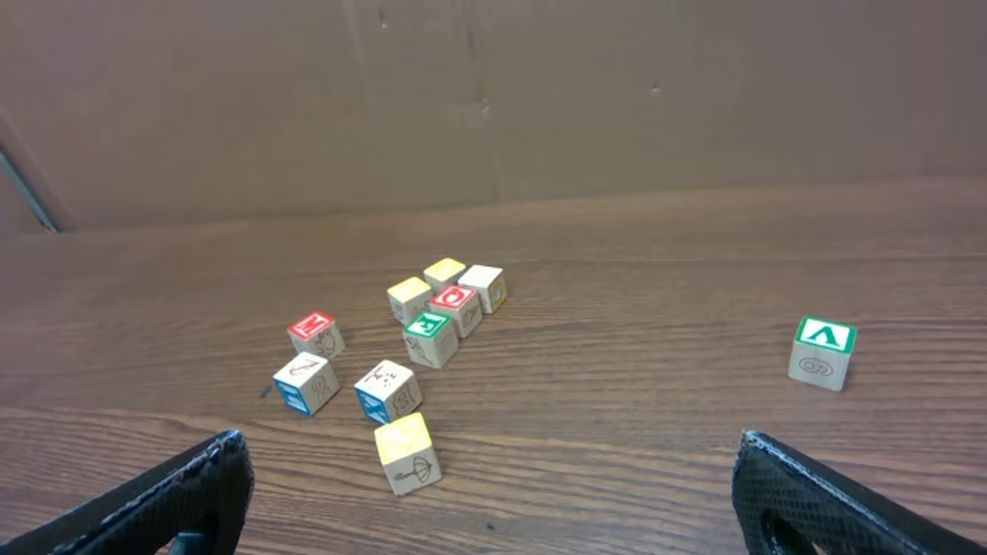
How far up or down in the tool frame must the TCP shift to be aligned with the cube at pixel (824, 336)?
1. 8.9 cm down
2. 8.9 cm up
1
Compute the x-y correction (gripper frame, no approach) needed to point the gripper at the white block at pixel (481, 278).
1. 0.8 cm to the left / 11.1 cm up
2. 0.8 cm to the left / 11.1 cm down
2
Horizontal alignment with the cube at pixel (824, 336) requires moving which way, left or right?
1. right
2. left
1
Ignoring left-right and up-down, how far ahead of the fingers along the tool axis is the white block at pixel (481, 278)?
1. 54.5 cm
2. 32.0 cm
2
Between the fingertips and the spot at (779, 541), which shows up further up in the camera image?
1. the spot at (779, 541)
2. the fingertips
2
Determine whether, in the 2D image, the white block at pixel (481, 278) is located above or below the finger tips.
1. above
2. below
1
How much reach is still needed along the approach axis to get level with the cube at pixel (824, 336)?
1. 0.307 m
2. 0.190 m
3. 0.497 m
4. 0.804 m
2
